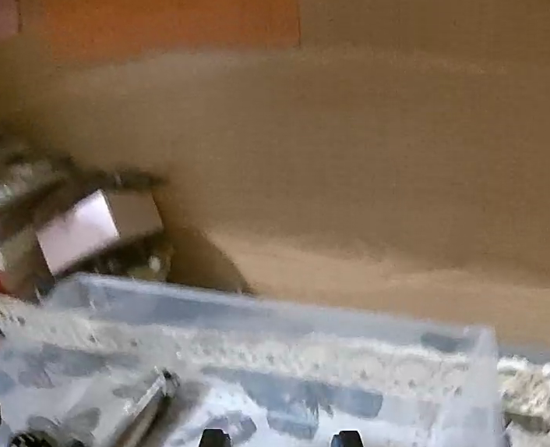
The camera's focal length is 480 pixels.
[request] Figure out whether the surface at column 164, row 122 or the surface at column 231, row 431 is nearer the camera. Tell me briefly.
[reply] Closer: the surface at column 231, row 431
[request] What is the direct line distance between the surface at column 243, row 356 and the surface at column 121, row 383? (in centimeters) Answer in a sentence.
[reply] I get 8.7 centimetres.
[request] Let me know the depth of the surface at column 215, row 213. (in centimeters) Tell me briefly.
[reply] 38.0 centimetres.
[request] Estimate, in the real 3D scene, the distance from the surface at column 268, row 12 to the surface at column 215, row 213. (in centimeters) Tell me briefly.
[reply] Around 16.0 centimetres, point to point.
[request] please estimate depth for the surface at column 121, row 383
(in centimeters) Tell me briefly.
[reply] Around 30.2 centimetres.
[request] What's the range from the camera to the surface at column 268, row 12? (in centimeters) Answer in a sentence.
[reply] Its depth is about 30.5 centimetres.
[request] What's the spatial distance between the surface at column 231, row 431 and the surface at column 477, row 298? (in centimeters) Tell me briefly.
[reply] Looks like 21.2 centimetres.
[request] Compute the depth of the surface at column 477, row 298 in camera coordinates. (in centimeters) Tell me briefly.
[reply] About 34.7 centimetres from the camera.
